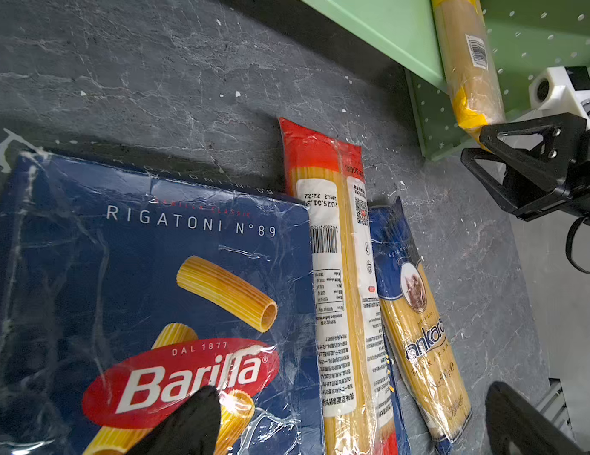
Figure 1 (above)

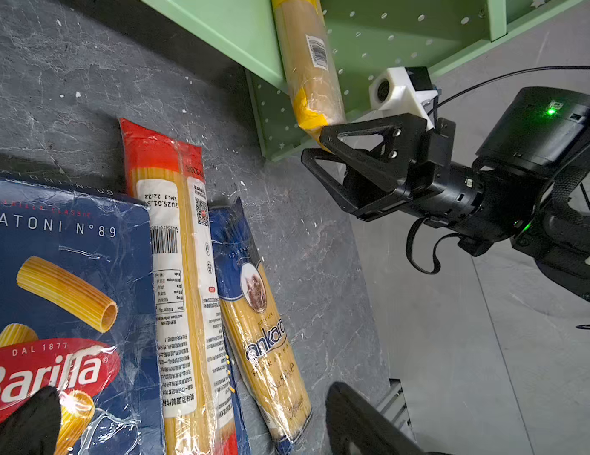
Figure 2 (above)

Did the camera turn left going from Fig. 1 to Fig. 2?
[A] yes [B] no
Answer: B
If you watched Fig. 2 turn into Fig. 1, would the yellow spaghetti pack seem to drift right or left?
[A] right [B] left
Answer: A
